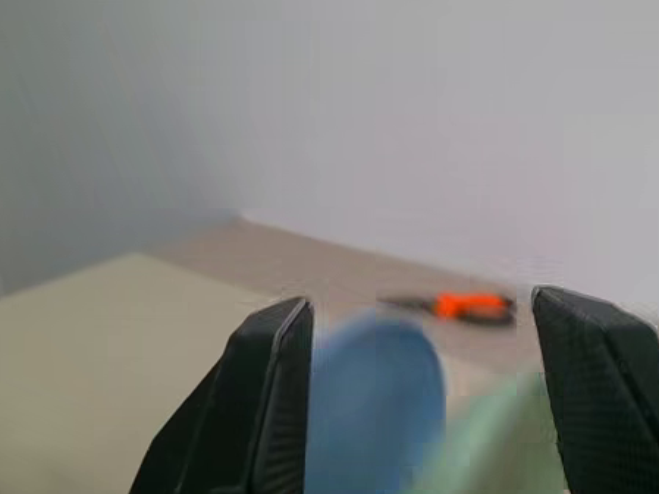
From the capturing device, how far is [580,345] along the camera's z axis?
0.077 metres

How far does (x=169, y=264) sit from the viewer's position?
2.757 feet

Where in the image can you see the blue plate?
(369, 440)

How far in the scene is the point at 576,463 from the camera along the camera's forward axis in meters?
0.078

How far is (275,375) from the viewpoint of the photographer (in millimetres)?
70

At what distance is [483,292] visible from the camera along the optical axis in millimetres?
692

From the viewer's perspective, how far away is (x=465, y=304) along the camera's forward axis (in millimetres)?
644

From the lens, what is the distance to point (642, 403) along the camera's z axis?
62 mm
